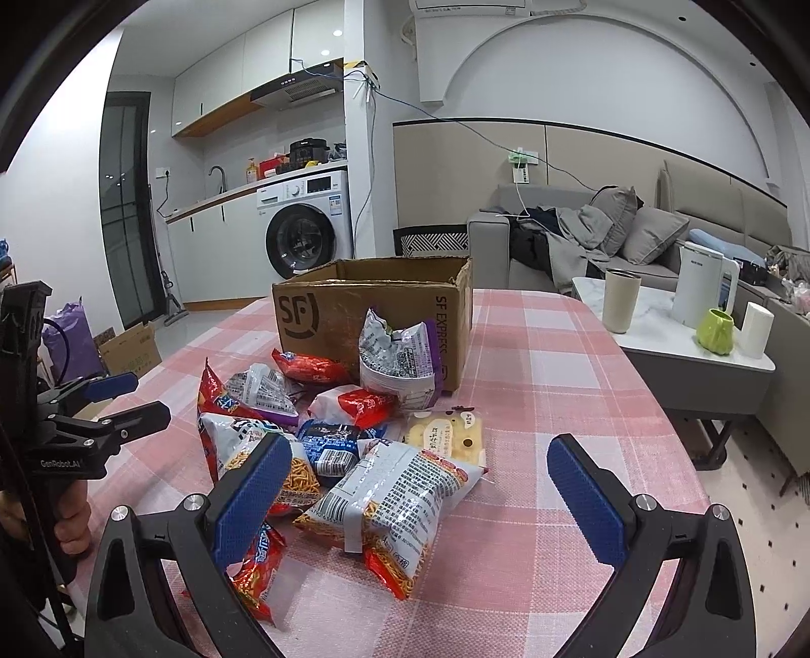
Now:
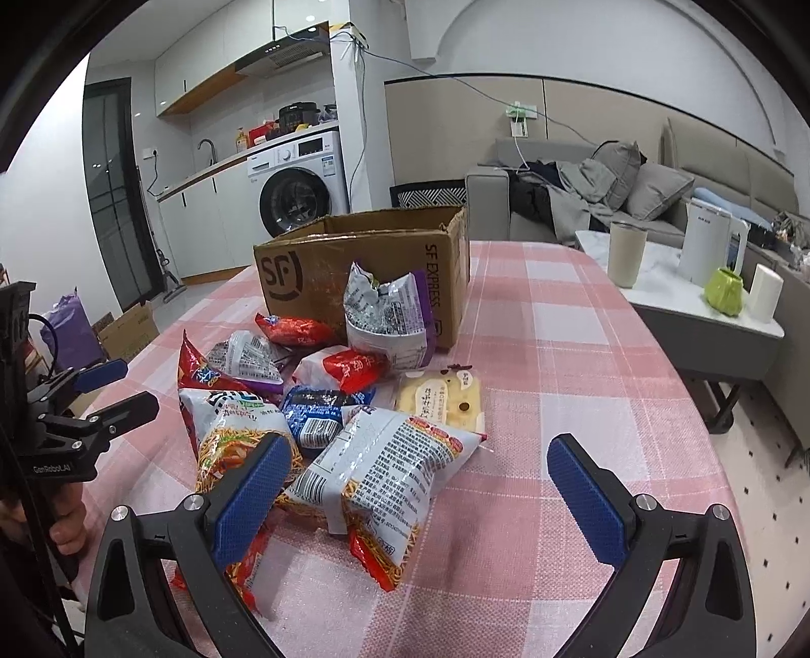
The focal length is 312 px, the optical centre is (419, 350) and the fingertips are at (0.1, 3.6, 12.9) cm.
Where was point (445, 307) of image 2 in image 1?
[451, 354]
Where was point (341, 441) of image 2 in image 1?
[362, 468]
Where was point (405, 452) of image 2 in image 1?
[419, 479]
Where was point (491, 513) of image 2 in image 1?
[492, 538]
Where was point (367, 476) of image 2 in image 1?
[386, 498]
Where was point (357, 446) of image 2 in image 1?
[376, 473]
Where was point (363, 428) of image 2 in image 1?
[382, 458]
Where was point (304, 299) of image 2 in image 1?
[319, 338]
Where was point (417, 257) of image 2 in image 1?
[428, 308]
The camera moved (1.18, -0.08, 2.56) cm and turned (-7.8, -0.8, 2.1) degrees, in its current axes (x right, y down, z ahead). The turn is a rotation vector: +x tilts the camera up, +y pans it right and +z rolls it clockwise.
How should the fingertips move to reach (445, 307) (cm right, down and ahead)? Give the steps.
Match in image 1: (451, 354)
Lens distortion: small
Corrected for the turn = (451, 354) rotated by (7.8, 0.8, -2.1) degrees = (455, 310)
Shift in x = 455 - 445 = 10 px
Pixels from centre = 455 - 419 = 36 px
Depth = (focal length * move right - pixels from centre * move ahead) / shift = (312 * 1.18 - 36 * 2.56) / 10 = (368.16 - 92.16) / 10 = 276 / 10 = 27.6 cm
Right of the camera = (x - centre x) * depth / focal length = (445 - 419) * 27.6 / 312 = 2.3 cm
Down from the camera = (y - centre y) * depth / focal length = (307 - 350) * 27.6 / 312 = -3.8 cm
From the fingertips = (right, down, depth) - fingertips = (2.3, -3.8, 27.6) - (0.1, 3.6, 12.9) = (2.2, -7.4, 14.7) cm
If I closed now, would that point be between the fingertips? no
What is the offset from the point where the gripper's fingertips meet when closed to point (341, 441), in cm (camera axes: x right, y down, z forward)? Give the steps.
Match in image 1: (362, 468)
Lens distortion: small
Corrected for the turn = (362, 468) rotated by (7.8, 0.8, -2.1) degrees = (372, 423)
Shift in x = 372 - 341 = 31 px
Pixels from centre = 372 - 419 = -47 px
Depth = (focal length * move right - pixels from centre * move ahead) / shift = (312 * 1.18 - (-47) * 2.56) / 31 = (368.16 - (-120.32)) / 31 = 488.48 / 31 = 15.8 cm
Right of the camera ~ -4.2 cm
Down from the camera ~ 4.8 cm
From the fingertips = (right, down, depth) - fingertips = (-4.2, 4.8, 15.8) - (0.1, 3.6, 12.9) = (-4.3, 1.2, 2.9) cm
If I closed now, would that point be between the fingertips? no
